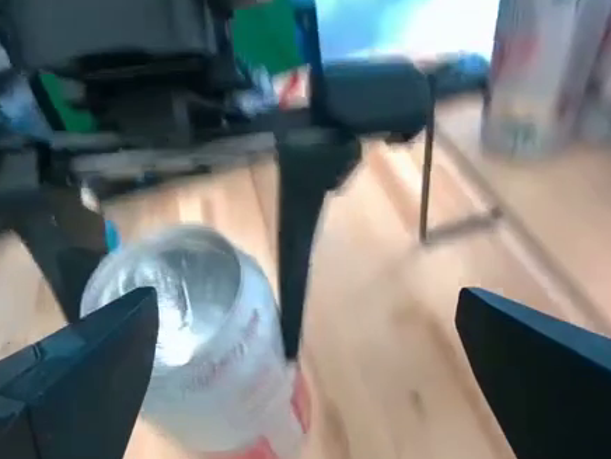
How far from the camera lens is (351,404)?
372 millimetres

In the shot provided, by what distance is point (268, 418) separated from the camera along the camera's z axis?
172 millimetres

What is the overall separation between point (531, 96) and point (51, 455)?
30.1 cm

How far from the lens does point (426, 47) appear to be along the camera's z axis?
757mm

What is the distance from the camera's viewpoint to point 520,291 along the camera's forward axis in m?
0.423

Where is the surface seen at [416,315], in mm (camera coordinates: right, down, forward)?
(100, 78, 420)

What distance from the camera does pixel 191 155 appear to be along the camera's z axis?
0.562 ft

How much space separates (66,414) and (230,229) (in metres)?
0.473

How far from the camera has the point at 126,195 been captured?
1.988 feet

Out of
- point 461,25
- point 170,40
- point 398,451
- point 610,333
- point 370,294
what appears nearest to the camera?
point 170,40

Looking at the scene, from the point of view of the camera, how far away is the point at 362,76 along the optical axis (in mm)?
155

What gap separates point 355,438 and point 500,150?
0.237m

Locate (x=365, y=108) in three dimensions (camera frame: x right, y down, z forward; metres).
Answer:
(0.019, -0.040, 0.152)

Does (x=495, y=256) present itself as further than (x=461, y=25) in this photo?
No

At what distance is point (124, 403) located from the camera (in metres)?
0.084

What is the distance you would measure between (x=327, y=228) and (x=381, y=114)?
14.28 inches

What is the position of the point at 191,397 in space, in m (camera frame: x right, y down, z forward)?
(-0.035, 0.052, 0.137)

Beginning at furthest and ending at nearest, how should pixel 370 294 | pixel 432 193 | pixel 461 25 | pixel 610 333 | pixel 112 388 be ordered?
pixel 461 25 → pixel 432 193 → pixel 370 294 → pixel 610 333 → pixel 112 388

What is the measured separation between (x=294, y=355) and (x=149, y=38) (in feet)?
0.386

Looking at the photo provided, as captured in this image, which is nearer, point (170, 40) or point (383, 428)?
point (170, 40)

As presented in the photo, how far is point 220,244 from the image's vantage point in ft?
0.526

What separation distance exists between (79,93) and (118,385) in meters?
0.106

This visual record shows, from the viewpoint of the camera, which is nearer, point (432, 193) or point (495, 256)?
point (495, 256)
